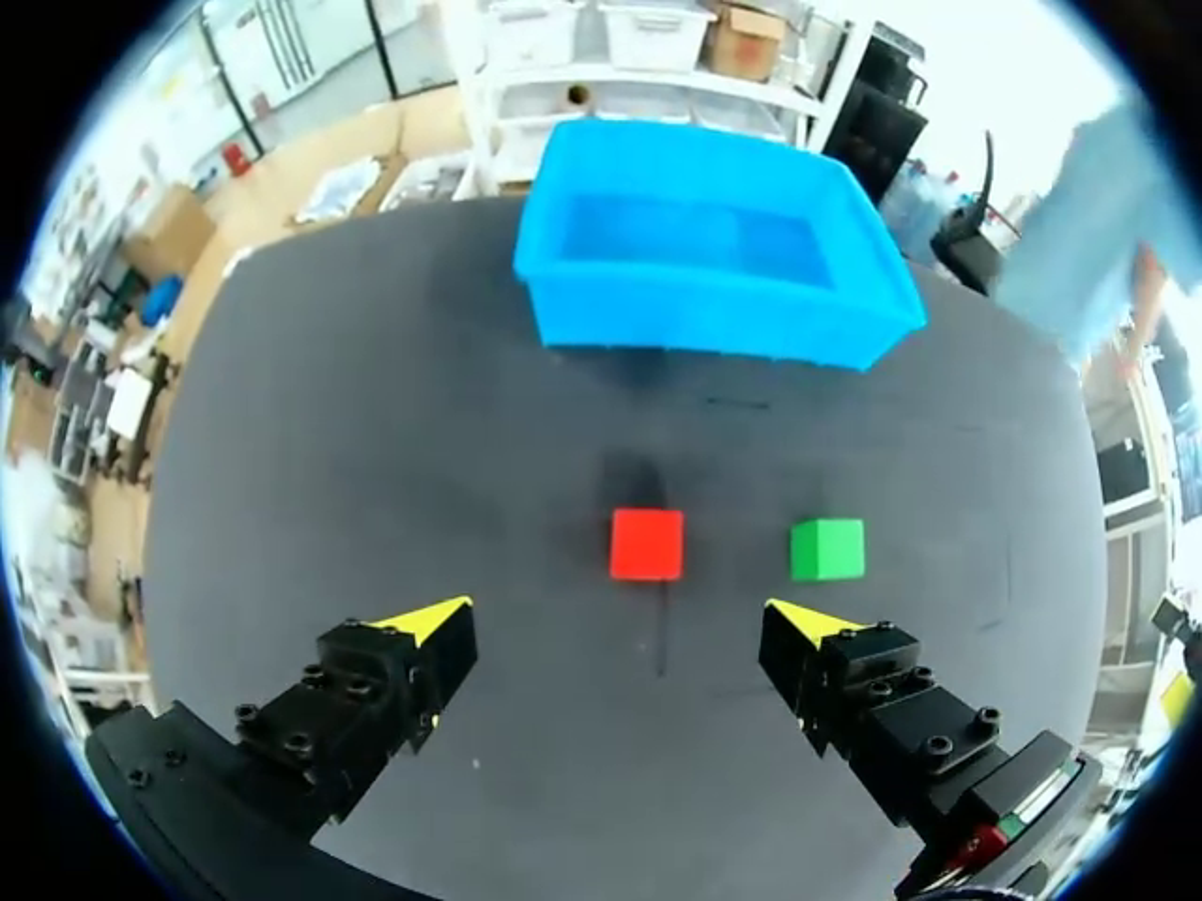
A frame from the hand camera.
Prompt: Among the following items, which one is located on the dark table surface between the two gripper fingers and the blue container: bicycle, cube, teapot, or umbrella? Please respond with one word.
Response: Cube

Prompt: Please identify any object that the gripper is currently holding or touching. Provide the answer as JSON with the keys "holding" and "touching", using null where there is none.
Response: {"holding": null, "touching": null}

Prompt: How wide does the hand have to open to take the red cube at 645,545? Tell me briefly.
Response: About 1.3 in across.

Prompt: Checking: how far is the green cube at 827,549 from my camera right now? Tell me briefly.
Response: Close to 6.8 in.

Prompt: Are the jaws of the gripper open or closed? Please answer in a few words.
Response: The jaws are open.

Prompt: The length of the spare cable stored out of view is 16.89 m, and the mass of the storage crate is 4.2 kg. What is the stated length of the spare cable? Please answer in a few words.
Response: 16.89 m

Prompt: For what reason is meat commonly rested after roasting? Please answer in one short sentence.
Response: Resting allows the meat to retain more of its juices when it is carved.

